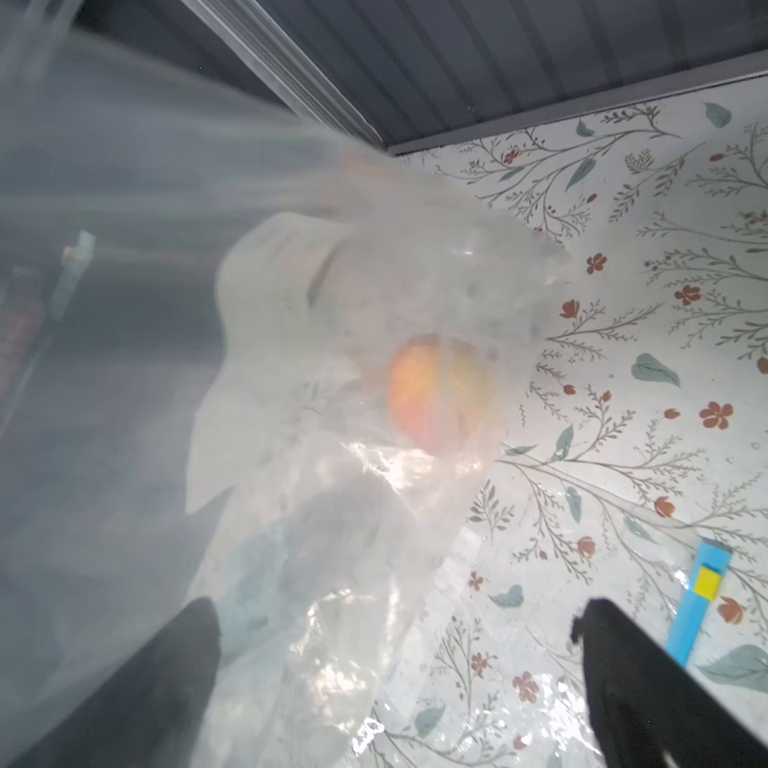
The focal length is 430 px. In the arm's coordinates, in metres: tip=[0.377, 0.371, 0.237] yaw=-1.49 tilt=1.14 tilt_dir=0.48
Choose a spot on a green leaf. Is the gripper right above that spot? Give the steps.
Green leaf: pixel (745, 667)
Spot straight below the gripper: (661, 641)
Gap right in the image ≈ 0.035 m
Gap up in the image ≈ -0.011 m
Image right, in the arm's axes = (cos(yaw), sin(yaw)) = (cos(-1.49), sin(-1.49)) = (0.081, -0.997)
Image up, in the arm's axes = (-sin(yaw), cos(yaw)) = (0.997, 0.081)
Move = gap right × image right + gap up × image up = 0.035 × (0.081, -0.997) + (-0.011) × (0.997, 0.081) = (-0.008, -0.036) m
New position = tip + move = (0.377, 0.371) + (-0.008, -0.036) = (0.369, 0.335) m
Distance to move = √((-0.008)² + (-0.036)²) = 0.037 m
Lined up (within 0.02 m)? 0.037 ≥ 0.02, so no
